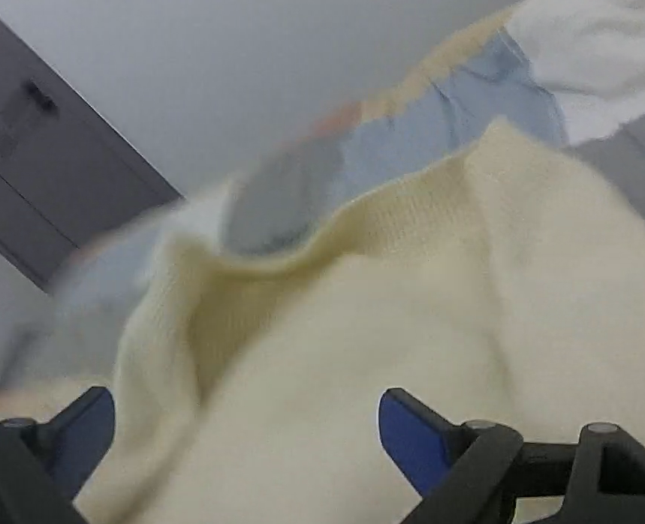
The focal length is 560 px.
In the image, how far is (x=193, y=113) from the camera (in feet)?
4.724

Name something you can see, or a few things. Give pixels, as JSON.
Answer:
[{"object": "cream sweater", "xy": [424, 326]}]

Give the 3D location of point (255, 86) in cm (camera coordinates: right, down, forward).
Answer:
(-15.6, -43.0, 133.0)

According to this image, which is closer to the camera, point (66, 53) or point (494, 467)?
point (494, 467)

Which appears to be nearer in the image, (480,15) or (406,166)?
(406,166)

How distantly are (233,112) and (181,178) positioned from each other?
1.065 ft

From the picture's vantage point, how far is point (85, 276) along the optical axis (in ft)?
3.420

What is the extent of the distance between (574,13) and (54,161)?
172.3 cm

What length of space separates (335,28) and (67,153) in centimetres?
100.9

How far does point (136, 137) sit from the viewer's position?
5.096ft

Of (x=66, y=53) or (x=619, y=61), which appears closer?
(x=619, y=61)

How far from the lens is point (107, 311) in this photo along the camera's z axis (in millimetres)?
786

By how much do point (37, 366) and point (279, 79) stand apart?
85.6 cm

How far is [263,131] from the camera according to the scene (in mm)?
1422

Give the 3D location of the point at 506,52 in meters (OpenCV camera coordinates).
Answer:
(0.173, -0.192, 0.477)

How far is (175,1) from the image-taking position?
1.201 meters

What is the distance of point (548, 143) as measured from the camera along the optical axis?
40.0 centimetres

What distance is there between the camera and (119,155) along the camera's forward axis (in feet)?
5.335
